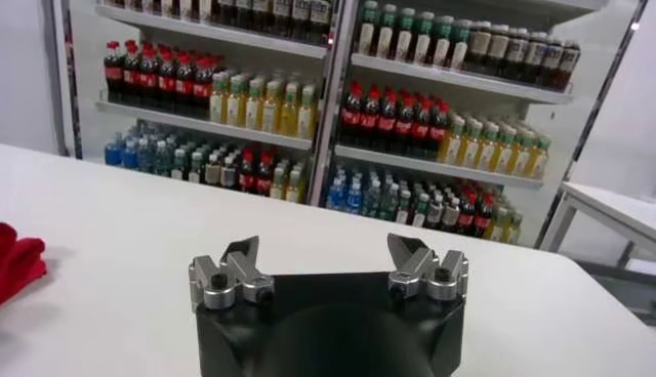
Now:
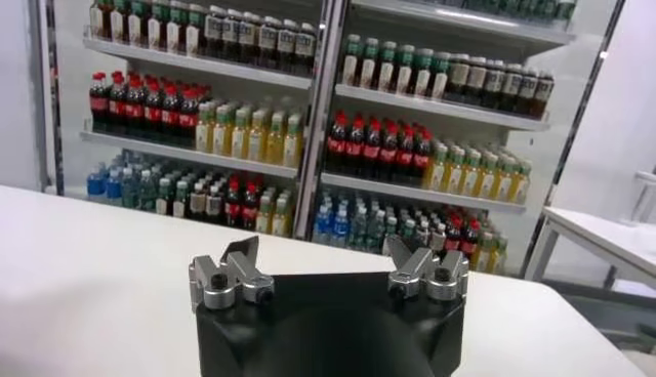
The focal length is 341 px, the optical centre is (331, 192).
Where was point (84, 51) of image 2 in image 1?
[97, 19]
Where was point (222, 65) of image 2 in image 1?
[236, 33]
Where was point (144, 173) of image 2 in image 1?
[159, 144]
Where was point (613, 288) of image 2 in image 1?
[627, 267]
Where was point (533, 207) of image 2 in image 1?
[551, 182]
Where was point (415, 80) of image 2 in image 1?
[434, 49]
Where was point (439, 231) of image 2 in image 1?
[453, 205]
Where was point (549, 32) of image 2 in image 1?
out of view
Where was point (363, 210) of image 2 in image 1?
[377, 183]
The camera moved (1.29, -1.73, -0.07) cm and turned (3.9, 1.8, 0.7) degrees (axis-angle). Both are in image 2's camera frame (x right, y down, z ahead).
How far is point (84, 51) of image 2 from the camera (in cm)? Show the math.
Same point in image 1: (97, 19)
Lens distortion: small
Corrected for the turn = (97, 19) rotated by (-3.9, -1.8, -0.7) degrees = (87, 47)
Disparity in y = 47 - 51 = -4 px, too small to triangulate
Depth by eye: about 134.8 cm
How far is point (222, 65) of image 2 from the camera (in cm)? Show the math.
Same point in image 1: (236, 33)
Lens distortion: small
Corrected for the turn = (236, 33) rotated by (-3.9, -1.8, -0.7) degrees = (225, 60)
Disparity in y = 60 - 65 = -5 px, too small to triangulate
Depth by eye: about 128.7 cm
